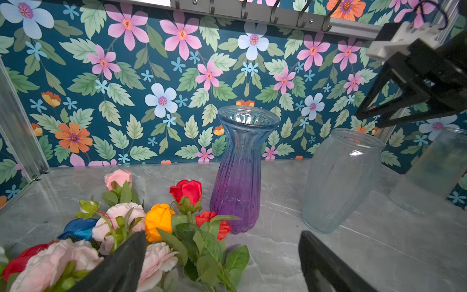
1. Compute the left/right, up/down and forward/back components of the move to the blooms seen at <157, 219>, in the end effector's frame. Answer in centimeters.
11.5 cm to the left / 14.5 cm down / 14.2 cm forward
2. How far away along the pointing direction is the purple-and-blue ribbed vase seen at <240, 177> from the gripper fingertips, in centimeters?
16.5 cm
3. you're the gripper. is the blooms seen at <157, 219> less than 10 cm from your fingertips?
No
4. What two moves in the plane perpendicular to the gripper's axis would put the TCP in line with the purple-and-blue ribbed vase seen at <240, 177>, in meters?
0.030 m to the right / 0.079 m down
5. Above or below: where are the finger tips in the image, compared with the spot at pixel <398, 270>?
Above
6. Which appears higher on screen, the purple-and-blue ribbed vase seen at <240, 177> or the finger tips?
The purple-and-blue ribbed vase seen at <240, 177>
